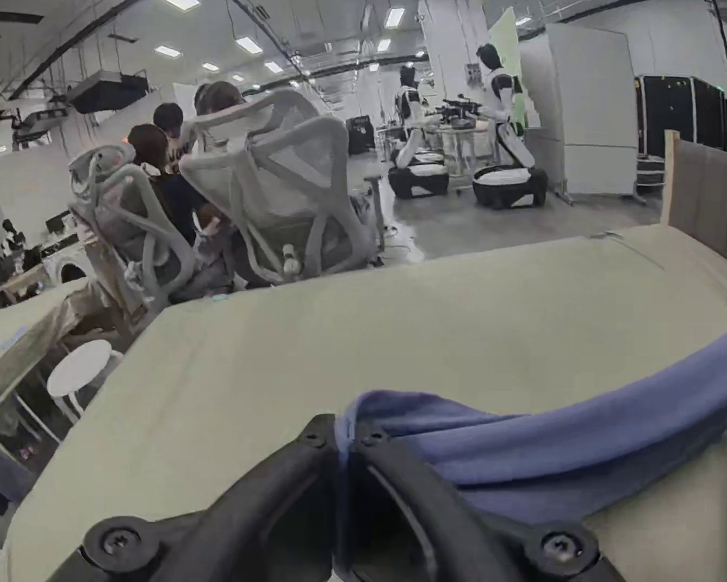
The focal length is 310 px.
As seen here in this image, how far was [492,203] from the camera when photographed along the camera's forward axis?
2.649 m

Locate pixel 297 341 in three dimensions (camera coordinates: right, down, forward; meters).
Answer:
(-0.148, 0.114, 0.680)

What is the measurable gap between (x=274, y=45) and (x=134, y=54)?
3.258 m

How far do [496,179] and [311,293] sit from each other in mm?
2396

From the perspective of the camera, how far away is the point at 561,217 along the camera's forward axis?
226.5cm

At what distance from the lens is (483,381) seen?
0.492 m

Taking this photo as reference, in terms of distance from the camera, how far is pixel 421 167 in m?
3.351

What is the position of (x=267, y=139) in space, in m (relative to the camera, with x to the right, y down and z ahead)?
(-0.240, -0.387, 0.703)

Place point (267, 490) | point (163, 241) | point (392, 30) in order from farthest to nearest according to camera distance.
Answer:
1. point (392, 30)
2. point (163, 241)
3. point (267, 490)

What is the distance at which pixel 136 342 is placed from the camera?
2.558ft

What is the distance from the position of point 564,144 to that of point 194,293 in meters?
3.230

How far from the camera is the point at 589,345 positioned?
19.54 inches

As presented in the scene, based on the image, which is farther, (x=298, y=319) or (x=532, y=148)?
(x=532, y=148)

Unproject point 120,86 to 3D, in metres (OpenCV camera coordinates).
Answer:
(-4.531, -3.945, 3.782)

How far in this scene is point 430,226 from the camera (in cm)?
256.7

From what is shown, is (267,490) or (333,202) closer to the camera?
(267,490)

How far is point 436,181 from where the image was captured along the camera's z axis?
3317mm

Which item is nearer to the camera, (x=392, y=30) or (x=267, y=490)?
(x=267, y=490)

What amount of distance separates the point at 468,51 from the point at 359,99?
296.7 cm

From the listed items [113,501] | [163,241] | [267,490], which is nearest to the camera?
[267,490]

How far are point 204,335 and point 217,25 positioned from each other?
718.2cm

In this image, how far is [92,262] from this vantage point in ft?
5.252

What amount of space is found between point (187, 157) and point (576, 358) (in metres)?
1.074
